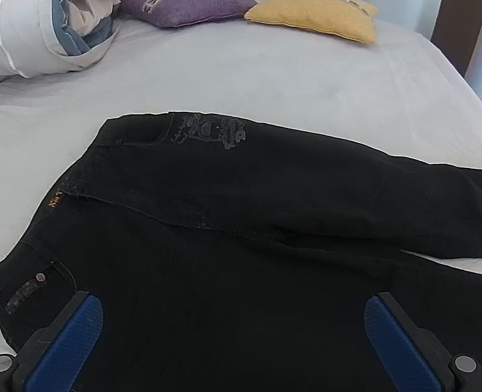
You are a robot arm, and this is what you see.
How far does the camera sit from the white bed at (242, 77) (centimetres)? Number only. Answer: 63.3
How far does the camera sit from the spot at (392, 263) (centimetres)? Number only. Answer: 32.0
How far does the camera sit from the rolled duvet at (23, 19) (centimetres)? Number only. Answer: 44.2
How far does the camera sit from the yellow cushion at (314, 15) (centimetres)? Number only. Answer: 85.6
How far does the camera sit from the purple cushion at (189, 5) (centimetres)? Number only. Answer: 84.1
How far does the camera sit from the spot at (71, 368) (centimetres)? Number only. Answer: 7.6
